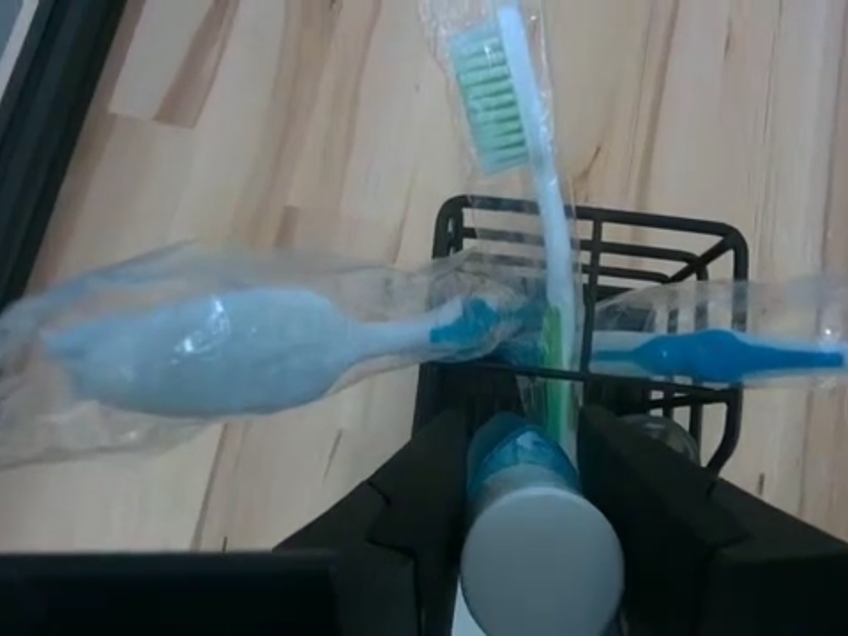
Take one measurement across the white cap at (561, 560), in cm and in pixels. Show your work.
Real size: about 2.1 cm
Edges: (461, 560), (622, 560)
Size in the image = 622 - 461 = 161 px
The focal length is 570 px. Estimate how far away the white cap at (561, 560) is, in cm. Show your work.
Distance = focal length * real size / size in the image = 570 * 2.1 / 161 = 7.4 cm
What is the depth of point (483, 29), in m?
0.109
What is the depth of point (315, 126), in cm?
24.7
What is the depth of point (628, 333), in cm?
13.8
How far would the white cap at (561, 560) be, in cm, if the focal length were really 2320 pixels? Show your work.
Distance = focal length * real size / size in the image = 2320 * 2.1 / 161 = 30.3 cm
